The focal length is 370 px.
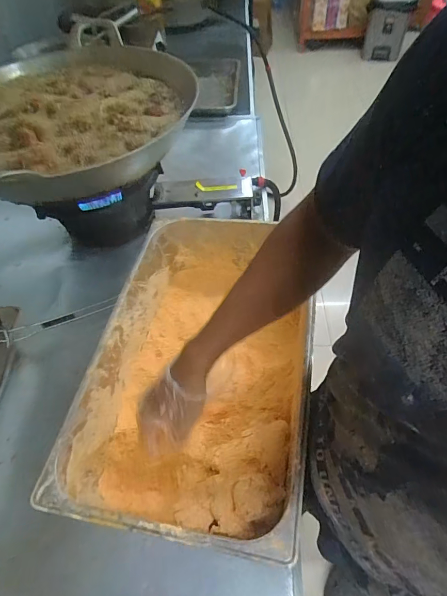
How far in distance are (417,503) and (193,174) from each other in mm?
978

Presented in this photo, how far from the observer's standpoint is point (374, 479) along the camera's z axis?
0.977ft

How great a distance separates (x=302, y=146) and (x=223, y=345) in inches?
94.44

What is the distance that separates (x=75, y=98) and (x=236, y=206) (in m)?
0.426

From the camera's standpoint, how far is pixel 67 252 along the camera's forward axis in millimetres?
919

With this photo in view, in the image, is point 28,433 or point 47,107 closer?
point 28,433

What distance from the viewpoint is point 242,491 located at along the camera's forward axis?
48.9cm

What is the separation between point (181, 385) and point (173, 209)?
603 mm

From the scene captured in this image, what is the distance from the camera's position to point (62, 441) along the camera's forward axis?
503mm

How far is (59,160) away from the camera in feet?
2.189

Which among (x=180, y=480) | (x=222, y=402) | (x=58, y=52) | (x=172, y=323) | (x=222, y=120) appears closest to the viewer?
(x=180, y=480)

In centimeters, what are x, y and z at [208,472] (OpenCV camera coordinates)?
(-2.1, 25.2, 54.1)

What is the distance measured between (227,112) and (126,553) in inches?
47.25

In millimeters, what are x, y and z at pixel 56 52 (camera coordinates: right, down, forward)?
(-397, -584, 891)

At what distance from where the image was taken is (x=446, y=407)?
212 millimetres

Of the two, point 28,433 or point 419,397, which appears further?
point 28,433

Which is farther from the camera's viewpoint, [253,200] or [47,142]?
[253,200]

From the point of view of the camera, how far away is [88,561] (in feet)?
1.801

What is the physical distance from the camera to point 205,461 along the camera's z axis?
1.821 feet

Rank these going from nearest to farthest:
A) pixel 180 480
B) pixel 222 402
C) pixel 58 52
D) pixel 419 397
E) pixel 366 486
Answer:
pixel 419 397 < pixel 366 486 < pixel 180 480 < pixel 222 402 < pixel 58 52

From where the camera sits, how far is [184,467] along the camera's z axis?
0.561 m

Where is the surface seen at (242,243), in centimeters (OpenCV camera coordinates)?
(3.8, -11.0, 75.7)

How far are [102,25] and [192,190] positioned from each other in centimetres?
59.6
